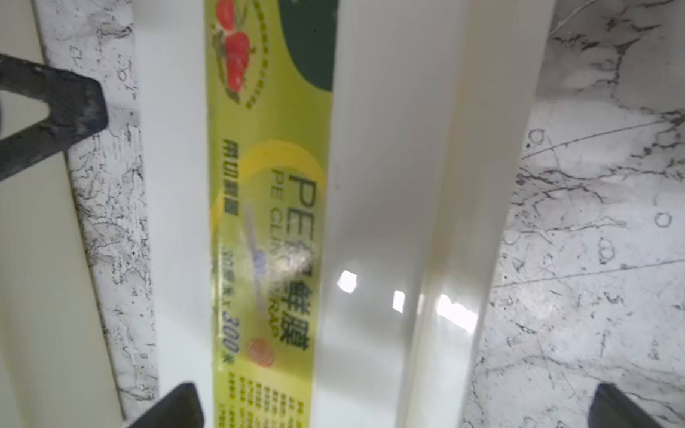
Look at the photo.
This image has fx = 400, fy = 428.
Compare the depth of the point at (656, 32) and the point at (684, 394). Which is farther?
point at (684, 394)
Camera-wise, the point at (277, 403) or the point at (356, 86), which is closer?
point at (356, 86)
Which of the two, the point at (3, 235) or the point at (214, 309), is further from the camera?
point at (3, 235)
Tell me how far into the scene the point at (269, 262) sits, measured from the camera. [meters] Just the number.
0.108
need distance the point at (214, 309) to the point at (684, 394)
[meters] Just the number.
0.179
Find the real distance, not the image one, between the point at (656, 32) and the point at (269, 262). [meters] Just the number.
0.141
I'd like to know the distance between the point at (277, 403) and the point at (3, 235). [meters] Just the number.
0.197
